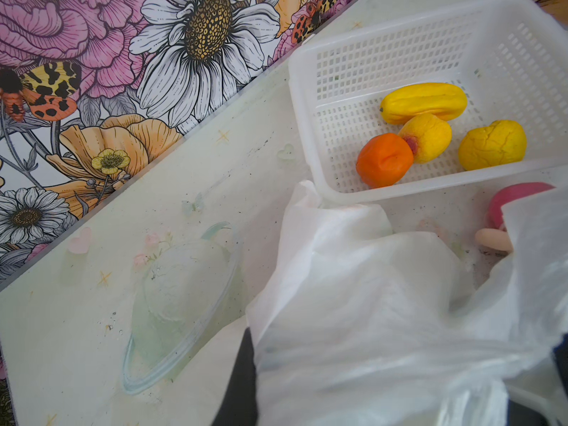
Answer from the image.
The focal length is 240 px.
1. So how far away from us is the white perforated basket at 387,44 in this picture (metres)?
0.411 metres
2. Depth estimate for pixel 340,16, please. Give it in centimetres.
54.7 centimetres
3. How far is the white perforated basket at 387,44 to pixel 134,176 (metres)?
0.535 metres
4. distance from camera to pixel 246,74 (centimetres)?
51.5 centimetres
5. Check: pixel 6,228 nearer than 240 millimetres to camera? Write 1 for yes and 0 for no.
0
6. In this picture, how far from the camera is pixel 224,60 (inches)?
17.9 inches
